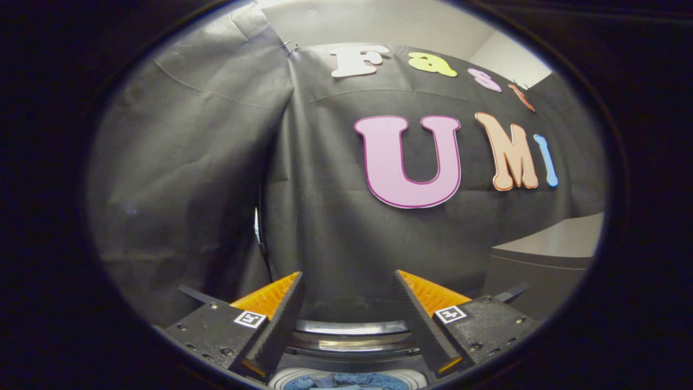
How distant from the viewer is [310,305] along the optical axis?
0.348 meters

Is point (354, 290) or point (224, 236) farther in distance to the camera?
point (354, 290)

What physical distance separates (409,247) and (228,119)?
1.606 ft

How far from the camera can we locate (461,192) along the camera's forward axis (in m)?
0.352

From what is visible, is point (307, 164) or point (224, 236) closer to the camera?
point (224, 236)

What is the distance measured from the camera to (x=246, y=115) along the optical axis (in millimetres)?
300

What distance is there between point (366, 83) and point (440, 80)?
0.259 m

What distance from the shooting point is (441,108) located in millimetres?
374

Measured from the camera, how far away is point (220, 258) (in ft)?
0.870

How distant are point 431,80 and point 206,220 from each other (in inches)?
28.22

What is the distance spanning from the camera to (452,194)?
0.353 meters

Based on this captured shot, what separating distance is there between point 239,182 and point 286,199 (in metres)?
0.114

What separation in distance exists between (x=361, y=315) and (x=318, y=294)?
11.8 centimetres

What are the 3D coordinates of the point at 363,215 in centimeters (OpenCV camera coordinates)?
(2.6, 3.3, 36.9)

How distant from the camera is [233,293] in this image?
276mm

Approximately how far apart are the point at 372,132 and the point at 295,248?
0.346 metres

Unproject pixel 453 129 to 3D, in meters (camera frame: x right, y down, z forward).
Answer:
(0.260, -0.213, 0.362)

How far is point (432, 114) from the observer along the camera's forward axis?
375mm

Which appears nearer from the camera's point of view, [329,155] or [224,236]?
[224,236]

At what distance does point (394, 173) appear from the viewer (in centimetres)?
37.2

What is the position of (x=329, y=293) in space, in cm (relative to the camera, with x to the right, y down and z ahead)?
(-4.9, 23.5, 34.8)
